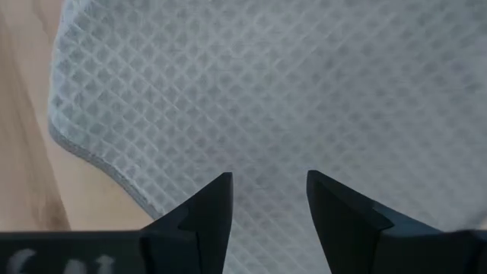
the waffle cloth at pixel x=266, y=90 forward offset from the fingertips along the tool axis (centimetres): 2.2
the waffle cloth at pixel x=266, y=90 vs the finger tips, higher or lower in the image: higher
